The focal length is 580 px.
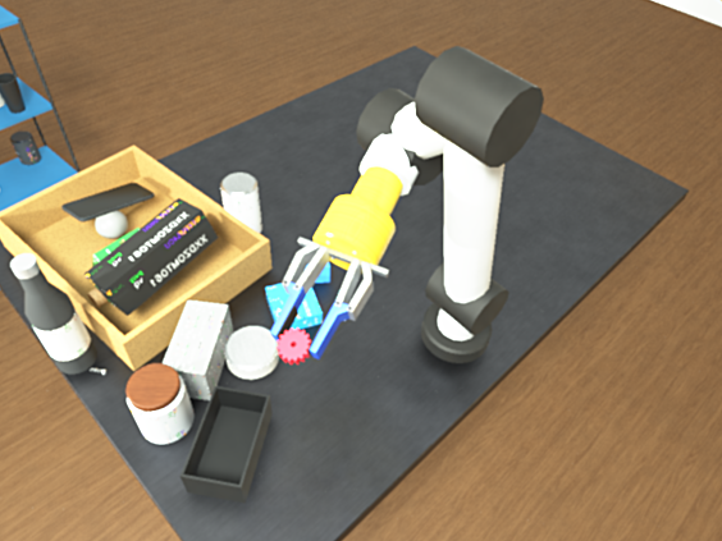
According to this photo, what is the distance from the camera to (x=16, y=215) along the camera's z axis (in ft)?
3.487

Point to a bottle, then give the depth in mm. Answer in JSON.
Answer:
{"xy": [54, 317], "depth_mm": 823}

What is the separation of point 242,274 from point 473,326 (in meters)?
0.414

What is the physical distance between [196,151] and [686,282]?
6.806 feet

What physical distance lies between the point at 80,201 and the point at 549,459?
5.095 ft

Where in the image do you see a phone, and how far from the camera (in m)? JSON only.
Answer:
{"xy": [108, 201], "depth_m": 1.100}

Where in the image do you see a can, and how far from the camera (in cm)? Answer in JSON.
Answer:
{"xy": [251, 352], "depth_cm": 92.5}

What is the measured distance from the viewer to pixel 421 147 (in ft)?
2.200

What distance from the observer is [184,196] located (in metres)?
1.143

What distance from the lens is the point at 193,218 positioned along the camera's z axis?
0.958m

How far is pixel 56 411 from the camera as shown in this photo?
6.180 feet

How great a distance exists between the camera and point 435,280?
90.6 centimetres

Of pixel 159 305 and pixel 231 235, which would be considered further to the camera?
pixel 231 235

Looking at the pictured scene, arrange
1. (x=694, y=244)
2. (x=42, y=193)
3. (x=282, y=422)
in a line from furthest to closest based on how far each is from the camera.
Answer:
(x=694, y=244) > (x=42, y=193) > (x=282, y=422)

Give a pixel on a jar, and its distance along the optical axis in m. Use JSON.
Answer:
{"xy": [160, 403], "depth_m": 0.779}

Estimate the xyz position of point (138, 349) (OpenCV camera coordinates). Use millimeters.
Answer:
(-348, 124, 912)

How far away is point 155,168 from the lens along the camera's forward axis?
116.1cm

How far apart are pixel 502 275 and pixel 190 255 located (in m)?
0.577

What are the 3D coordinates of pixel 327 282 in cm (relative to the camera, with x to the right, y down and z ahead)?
(-6.3, 2.1, 107.3)

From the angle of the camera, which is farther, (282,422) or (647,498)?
(647,498)

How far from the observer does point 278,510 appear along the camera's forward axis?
0.799m
